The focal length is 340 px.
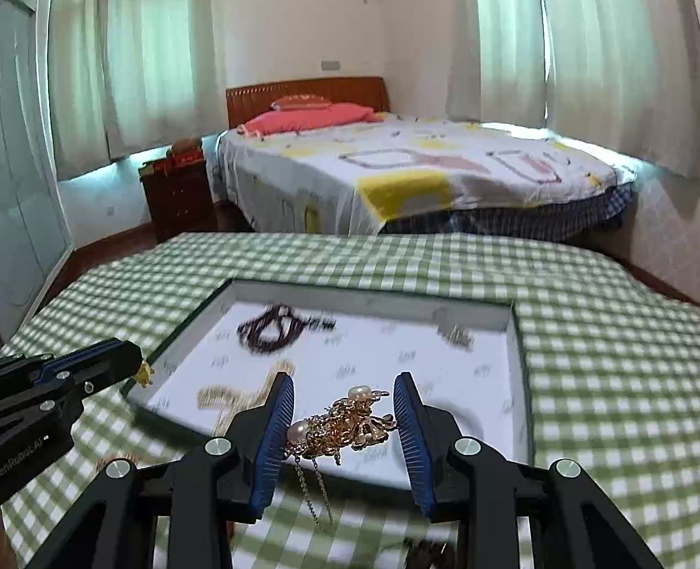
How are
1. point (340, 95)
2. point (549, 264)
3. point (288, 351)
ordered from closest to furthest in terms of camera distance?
1. point (288, 351)
2. point (549, 264)
3. point (340, 95)

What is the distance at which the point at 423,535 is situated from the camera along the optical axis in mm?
171

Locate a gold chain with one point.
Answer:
(229, 401)

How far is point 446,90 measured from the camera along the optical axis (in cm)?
208.1

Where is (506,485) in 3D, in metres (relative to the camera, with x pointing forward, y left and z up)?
(0.059, -0.034, -0.043)

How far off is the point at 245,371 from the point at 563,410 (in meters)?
0.299

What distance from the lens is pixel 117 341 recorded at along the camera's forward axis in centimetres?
14.5

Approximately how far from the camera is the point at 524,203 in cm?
83.5

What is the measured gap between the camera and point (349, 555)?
163 mm

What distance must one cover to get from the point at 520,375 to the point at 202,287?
42.5 cm

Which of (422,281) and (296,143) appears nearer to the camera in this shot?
(422,281)

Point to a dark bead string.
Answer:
(273, 329)

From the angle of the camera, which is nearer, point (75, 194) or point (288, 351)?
point (288, 351)

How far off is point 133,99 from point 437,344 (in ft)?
8.305

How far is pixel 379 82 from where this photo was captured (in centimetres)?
261.9

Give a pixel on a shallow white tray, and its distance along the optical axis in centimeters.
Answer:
(519, 384), 24.9 centimeters

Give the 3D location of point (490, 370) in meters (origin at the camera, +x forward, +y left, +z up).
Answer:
(0.291, -0.131, -0.079)

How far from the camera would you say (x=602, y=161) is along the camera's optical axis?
114.4cm

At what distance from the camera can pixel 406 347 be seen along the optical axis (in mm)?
330

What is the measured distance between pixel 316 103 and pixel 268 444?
2.446 metres
